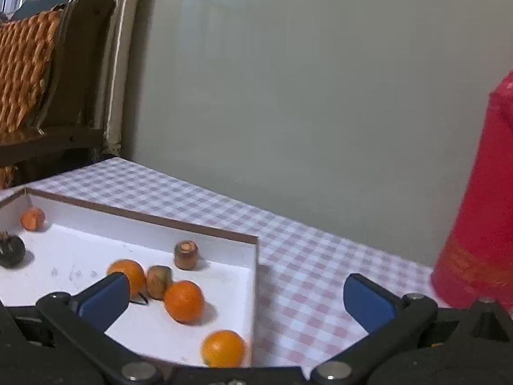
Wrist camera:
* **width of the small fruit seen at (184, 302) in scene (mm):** 38
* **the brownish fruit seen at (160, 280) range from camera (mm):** 314
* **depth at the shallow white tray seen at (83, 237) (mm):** 394
